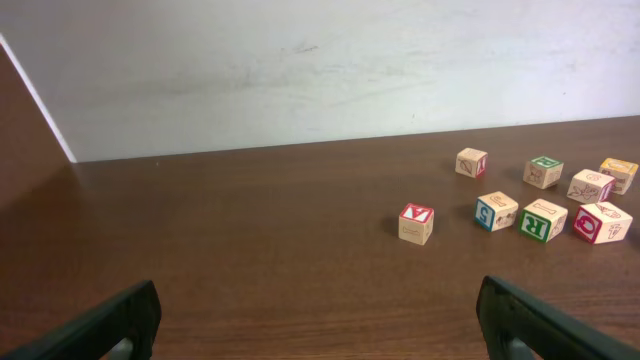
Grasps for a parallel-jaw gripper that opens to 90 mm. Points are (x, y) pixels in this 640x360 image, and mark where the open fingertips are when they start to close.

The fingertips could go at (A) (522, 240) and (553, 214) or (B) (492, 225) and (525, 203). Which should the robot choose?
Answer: A

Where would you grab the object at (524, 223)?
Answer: [[518, 210], [572, 245]]

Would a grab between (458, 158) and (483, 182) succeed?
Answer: Yes

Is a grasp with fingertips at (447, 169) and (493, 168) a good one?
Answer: Yes

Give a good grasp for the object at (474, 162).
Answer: [[446, 166], [496, 172]]

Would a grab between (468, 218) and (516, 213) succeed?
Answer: Yes

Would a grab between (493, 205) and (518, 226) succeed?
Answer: No

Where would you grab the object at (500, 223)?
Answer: [[472, 201], [500, 239]]

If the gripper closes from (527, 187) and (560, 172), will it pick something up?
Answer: Yes

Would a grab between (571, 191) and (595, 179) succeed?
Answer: No

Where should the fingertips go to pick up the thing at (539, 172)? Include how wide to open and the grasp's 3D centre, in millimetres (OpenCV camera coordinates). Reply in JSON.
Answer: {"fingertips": [[515, 173], [568, 183]], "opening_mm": 61, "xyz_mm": [294, -4, 430]}

